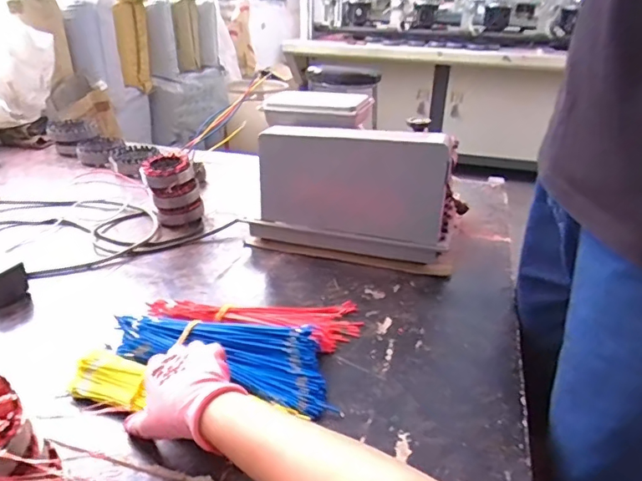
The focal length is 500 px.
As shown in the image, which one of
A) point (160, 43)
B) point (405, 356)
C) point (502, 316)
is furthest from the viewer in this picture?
point (160, 43)

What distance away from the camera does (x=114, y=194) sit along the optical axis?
100.0 cm

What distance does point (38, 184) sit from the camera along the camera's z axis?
1.08m

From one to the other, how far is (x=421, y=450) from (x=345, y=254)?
39.9 cm

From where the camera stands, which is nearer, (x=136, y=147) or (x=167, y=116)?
(x=136, y=147)

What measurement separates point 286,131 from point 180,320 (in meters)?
0.34

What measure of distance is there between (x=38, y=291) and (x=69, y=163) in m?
0.60

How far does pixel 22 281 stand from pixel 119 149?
0.58 m

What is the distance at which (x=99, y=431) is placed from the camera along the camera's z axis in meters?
0.50

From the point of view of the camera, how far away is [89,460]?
0.46 m

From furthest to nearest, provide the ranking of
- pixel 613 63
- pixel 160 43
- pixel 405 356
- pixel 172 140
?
1. pixel 172 140
2. pixel 160 43
3. pixel 405 356
4. pixel 613 63

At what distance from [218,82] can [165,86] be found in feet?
1.33

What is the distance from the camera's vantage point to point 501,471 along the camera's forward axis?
457 millimetres

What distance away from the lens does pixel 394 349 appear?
60.9 cm

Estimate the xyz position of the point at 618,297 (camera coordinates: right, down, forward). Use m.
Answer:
(0.252, 0.049, 0.423)

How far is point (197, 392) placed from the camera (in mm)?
404

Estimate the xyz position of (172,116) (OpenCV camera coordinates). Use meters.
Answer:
(-0.681, -0.570, 2.293)

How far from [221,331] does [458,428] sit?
0.910 feet

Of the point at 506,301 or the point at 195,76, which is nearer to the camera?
the point at 506,301

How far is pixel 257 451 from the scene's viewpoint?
35.2 centimetres

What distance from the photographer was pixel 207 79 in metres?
2.44

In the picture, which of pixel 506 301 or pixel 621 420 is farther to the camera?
pixel 506 301

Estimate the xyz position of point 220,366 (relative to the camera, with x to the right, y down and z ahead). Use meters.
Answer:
(-0.095, 0.119, 0.471)
